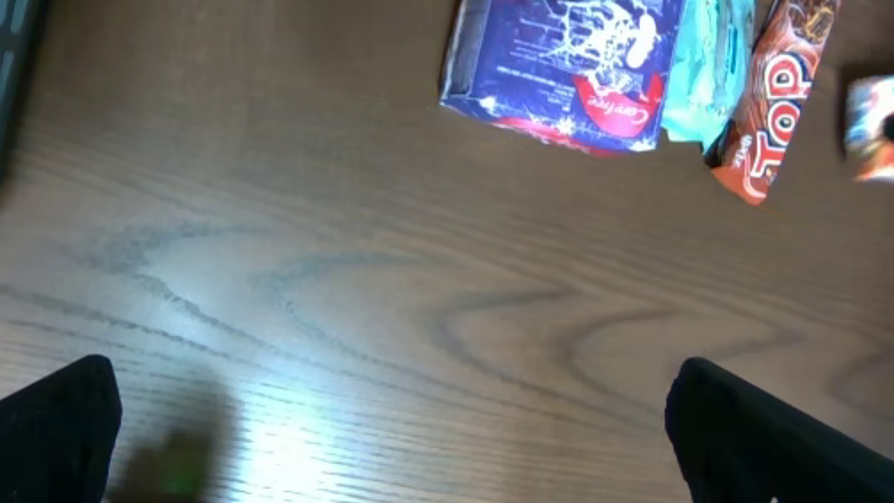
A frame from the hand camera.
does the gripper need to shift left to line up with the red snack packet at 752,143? no
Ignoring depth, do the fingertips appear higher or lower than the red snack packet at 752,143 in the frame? lower
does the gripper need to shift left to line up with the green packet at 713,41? no
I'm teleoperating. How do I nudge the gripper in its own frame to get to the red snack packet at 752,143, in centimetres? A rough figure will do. 25 cm to the right; 8 cm down; 30 cm forward
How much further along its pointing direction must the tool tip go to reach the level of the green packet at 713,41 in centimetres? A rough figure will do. 30 cm
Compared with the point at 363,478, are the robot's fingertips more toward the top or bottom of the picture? top
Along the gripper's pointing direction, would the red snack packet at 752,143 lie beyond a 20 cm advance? yes
